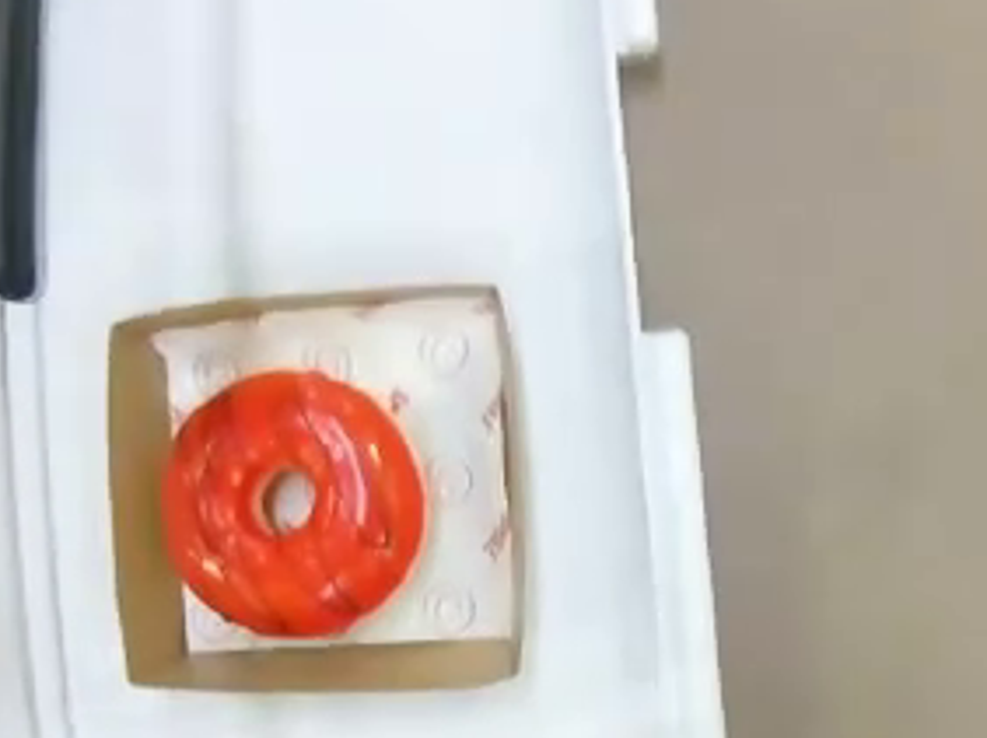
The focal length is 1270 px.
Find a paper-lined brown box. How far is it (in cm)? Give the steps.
Position in the image: (418, 351)
Edges: (115, 503), (517, 484)
Apparent size = √((517 - 115)² + (503 - 484)²) = 402 px
Physical size ≈ 14.3 cm
Distance from the camera = focal length × physical size / apparent size = 1270 × 14.3 / 402 = 45.2 cm
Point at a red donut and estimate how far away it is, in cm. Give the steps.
Position in the image: (302, 578)
Edges: (294, 372), (294, 634)
Apparent size = 634 - 372 = 262 px
Physical size ≈ 8.7 cm
Distance from the camera = focal length × physical size / apparent size = 1270 × 8.7 / 262 = 42.2 cm
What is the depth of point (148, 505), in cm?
42.6
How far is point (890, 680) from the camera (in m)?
0.43
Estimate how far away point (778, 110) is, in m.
0.43
